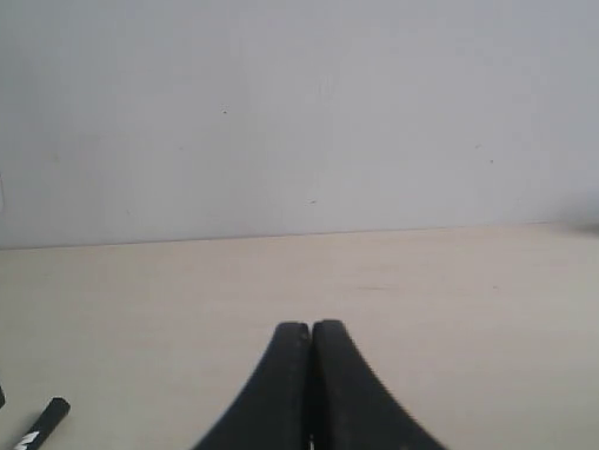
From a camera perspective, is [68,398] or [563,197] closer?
[68,398]

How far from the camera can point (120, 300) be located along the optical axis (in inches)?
23.57

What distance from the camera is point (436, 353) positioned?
462 millimetres

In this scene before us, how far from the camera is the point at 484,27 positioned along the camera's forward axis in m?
0.608

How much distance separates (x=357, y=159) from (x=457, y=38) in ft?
0.556

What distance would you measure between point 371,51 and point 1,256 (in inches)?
20.46

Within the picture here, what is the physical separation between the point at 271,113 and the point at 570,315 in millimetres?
371

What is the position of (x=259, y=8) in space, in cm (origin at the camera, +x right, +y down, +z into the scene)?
(-4.3, -23.4, 62.2)

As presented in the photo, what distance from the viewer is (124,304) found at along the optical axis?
592mm

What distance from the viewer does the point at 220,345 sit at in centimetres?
50.7

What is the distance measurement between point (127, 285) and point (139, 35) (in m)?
0.277

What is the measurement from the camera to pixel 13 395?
46.2 cm

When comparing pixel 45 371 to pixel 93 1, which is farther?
pixel 93 1

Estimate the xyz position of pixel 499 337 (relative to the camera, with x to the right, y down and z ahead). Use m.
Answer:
(0.161, 0.090, 0.473)

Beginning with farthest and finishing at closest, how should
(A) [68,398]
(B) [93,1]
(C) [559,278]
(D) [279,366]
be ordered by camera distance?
(B) [93,1], (C) [559,278], (A) [68,398], (D) [279,366]

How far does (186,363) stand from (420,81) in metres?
0.383

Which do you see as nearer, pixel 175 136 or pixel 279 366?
pixel 279 366

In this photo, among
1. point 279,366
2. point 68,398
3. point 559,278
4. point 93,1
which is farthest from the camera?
point 93,1

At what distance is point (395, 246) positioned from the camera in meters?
0.654

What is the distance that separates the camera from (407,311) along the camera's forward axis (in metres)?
0.523

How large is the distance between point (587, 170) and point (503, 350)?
297 mm

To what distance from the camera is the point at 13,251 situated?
0.751m

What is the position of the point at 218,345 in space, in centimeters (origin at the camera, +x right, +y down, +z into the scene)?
(-7.0, 10.4, 50.7)
